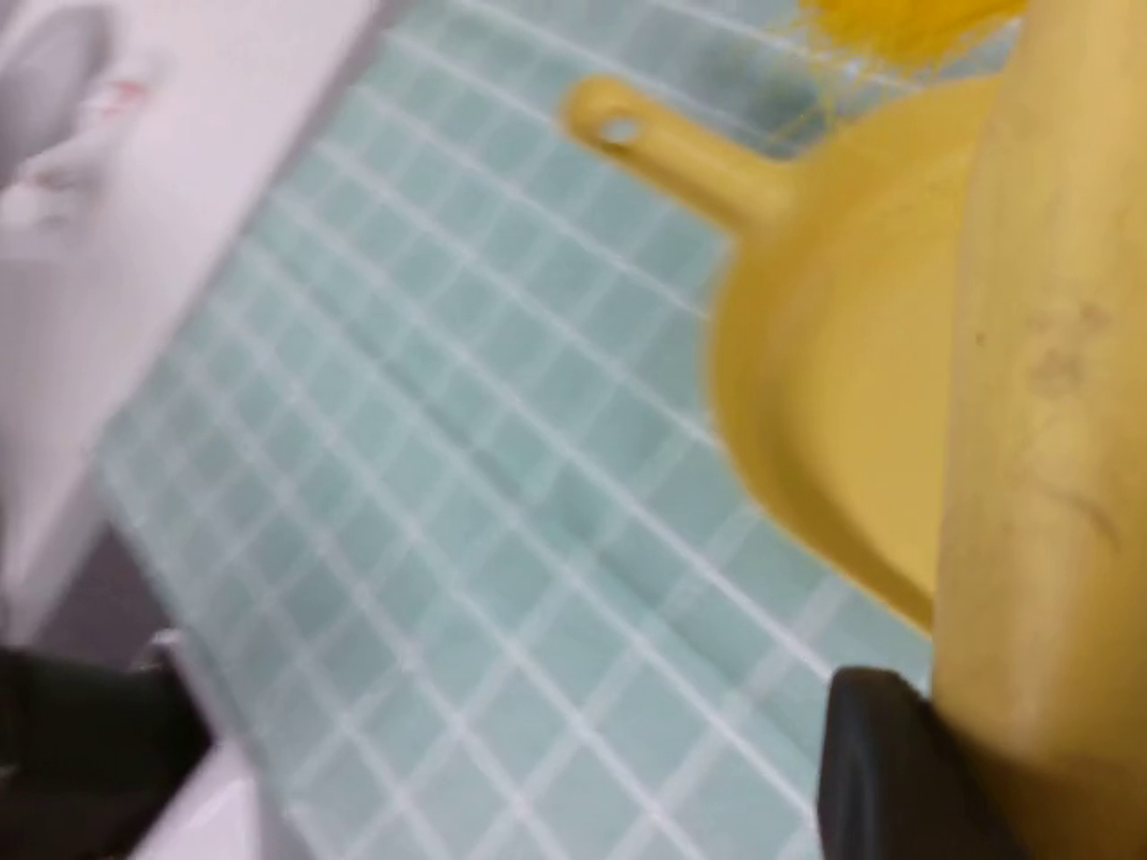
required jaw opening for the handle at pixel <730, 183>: 3 centimeters
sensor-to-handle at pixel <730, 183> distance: 41 centimeters
